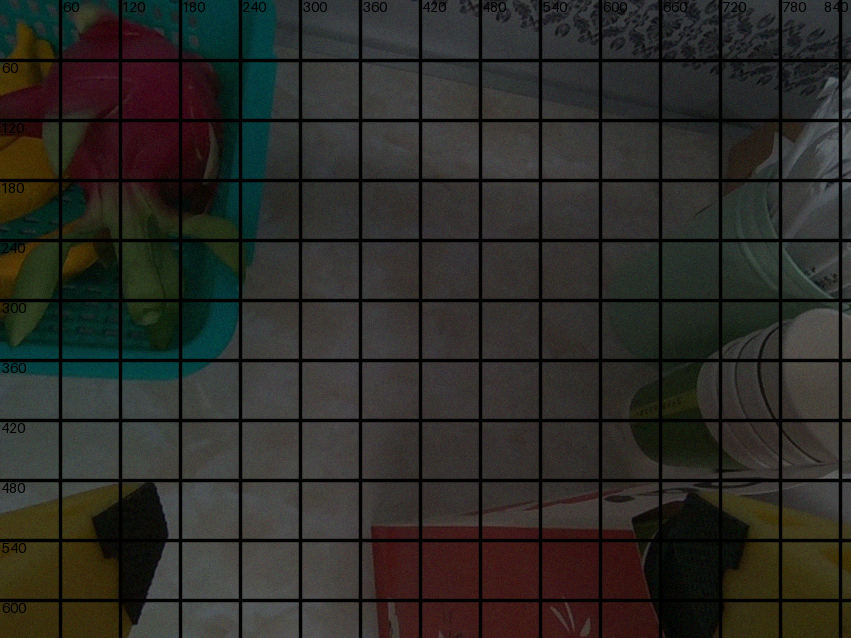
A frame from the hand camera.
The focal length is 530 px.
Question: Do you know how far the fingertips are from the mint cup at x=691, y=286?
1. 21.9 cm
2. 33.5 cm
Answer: 2.

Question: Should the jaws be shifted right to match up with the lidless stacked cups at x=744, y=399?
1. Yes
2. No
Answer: 1.

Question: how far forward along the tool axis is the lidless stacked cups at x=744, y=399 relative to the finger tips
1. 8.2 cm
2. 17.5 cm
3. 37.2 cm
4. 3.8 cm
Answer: 2.

